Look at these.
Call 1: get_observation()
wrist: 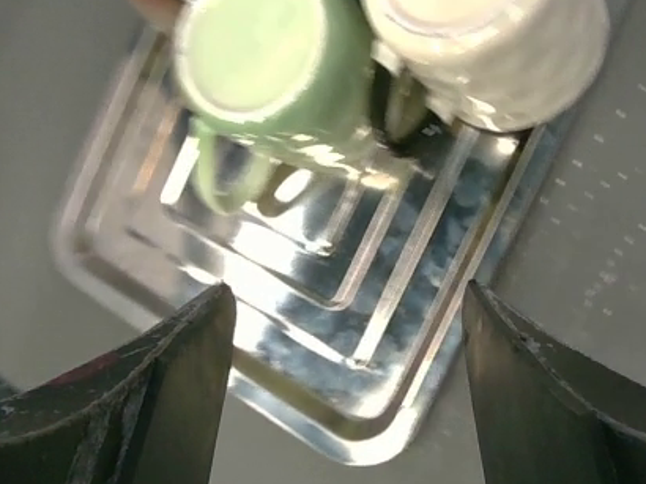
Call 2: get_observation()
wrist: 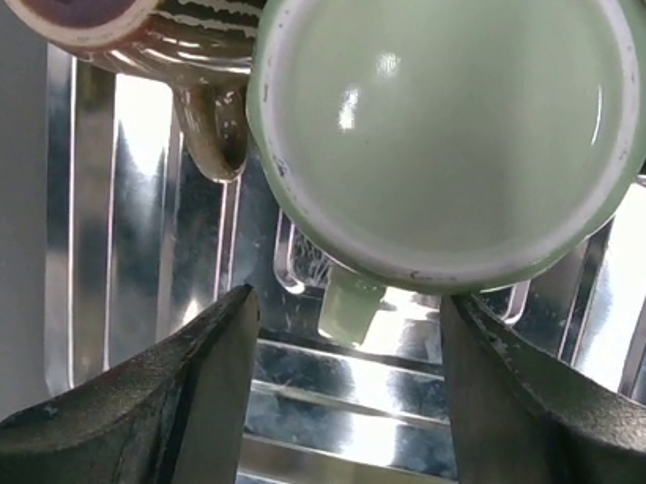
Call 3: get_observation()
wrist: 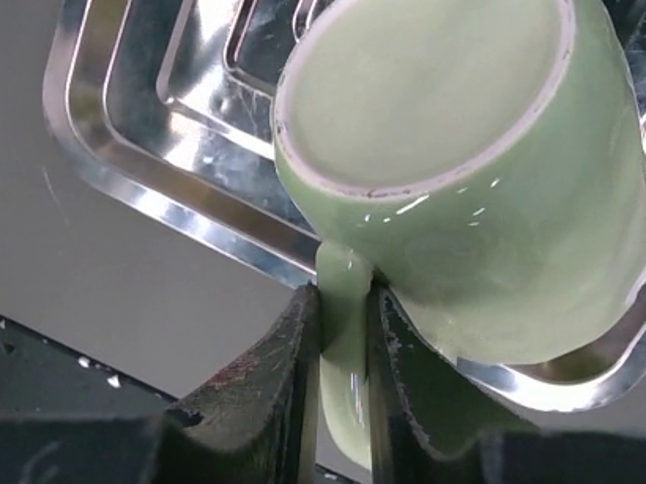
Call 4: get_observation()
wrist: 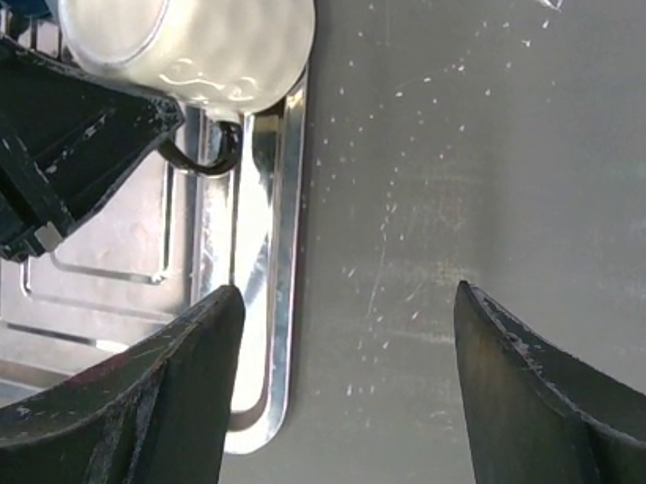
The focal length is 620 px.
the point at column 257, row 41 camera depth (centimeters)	27.5
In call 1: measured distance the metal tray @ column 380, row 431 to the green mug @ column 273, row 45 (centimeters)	19.3
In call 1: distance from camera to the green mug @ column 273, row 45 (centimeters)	25.3
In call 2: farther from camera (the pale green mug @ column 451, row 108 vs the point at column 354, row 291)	point at column 354, row 291
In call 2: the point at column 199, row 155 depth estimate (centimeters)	18.0
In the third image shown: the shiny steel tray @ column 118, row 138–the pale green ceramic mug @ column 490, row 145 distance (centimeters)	18.7
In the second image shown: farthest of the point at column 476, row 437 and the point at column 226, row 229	point at column 226, row 229
